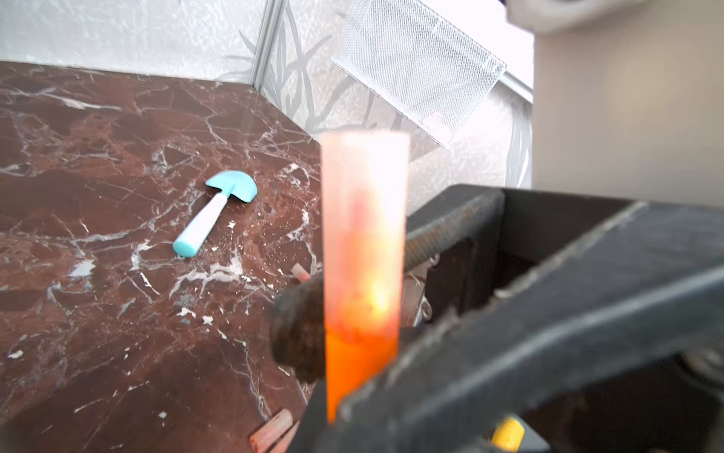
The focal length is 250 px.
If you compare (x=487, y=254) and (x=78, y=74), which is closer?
(x=487, y=254)

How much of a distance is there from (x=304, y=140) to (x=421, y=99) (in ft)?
1.037

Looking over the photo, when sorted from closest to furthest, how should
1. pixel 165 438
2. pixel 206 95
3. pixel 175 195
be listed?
pixel 165 438 → pixel 175 195 → pixel 206 95

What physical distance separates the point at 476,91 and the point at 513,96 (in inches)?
3.98

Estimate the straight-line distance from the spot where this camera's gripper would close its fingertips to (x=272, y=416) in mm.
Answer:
215

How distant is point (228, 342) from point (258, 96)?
674 mm

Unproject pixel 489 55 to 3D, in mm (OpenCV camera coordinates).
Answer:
(265, -327, 520)

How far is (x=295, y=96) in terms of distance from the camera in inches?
31.12

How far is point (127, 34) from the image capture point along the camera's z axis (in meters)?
0.499

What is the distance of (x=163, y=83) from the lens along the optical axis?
1.763ft

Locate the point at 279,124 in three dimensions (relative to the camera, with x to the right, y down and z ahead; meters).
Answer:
(-0.219, -0.254, 0.680)

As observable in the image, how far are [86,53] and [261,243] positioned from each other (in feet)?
1.577

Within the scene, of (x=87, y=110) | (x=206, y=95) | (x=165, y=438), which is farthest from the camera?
(x=206, y=95)

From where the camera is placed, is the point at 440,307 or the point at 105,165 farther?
the point at 105,165

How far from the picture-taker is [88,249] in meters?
0.265

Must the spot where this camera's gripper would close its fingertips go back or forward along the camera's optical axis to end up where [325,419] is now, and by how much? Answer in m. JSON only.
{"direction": "back", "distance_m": 0.028}

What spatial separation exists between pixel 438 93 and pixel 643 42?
58.1 centimetres

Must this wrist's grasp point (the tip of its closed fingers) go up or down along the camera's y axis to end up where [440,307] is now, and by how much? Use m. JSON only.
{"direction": "up", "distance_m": 0.022}

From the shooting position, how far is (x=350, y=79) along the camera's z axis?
2.326 ft

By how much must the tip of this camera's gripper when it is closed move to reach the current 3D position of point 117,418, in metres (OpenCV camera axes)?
(-0.190, 0.090, 0.104)

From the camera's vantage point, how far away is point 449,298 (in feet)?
0.297

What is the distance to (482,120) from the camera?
24.33 inches

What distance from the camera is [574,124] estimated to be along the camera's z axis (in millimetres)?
78

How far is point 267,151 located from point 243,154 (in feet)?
0.202

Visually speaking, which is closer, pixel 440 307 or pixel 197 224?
pixel 440 307

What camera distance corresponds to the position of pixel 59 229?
0.865 ft

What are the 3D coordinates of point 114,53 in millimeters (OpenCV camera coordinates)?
(-483, -316, 497)
